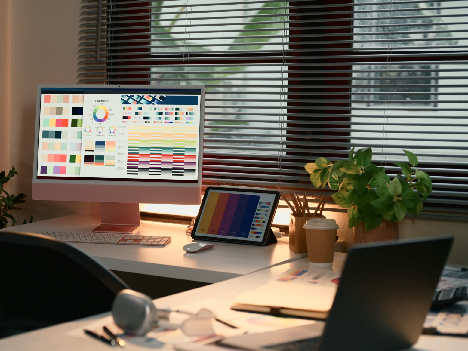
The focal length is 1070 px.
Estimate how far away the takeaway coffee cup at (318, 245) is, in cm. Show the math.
Endpoints: (320, 217), (320, 266)
True size: about 12.5 cm
Size in pixels = 266 - 217 = 49 px
Distance from the camera = focal length * true size / size in pixels = 1070 * 12.5 / 49 = 273.0 cm
